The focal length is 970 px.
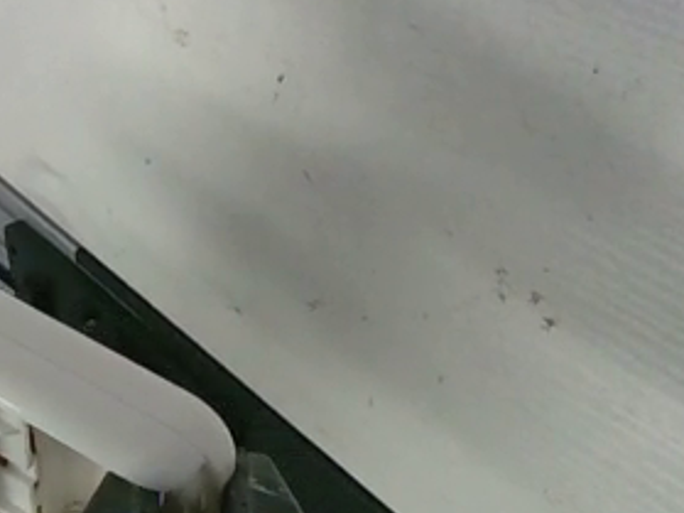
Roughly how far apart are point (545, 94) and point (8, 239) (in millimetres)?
364

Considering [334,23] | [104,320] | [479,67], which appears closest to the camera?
[479,67]

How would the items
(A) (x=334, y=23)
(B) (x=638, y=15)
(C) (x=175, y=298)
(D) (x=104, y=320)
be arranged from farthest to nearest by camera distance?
1. (D) (x=104, y=320)
2. (C) (x=175, y=298)
3. (A) (x=334, y=23)
4. (B) (x=638, y=15)

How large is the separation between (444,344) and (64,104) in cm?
22.5

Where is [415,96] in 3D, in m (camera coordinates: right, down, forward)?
(0.019, -0.043, 0.271)

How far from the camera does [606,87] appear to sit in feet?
0.747

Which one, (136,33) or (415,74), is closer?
(415,74)

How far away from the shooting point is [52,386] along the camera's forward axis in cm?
12.3

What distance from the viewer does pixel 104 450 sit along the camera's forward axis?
0.121m

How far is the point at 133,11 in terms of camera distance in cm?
35.9

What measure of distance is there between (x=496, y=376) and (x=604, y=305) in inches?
1.89

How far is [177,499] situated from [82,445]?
0.047 feet

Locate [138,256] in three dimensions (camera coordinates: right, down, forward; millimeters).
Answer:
(-92, 0, 429)

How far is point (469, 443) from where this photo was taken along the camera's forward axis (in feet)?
1.002

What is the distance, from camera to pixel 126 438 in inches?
4.77

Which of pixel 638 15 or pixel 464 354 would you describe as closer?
pixel 638 15

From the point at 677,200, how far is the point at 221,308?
8.25 inches

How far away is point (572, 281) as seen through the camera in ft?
0.832

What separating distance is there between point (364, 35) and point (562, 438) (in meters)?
0.125

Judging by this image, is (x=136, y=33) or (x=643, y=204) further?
(x=136, y=33)

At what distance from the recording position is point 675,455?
248mm

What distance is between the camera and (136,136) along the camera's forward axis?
15.41 inches

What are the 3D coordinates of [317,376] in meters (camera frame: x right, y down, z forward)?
(-0.009, 0.045, 0.357)
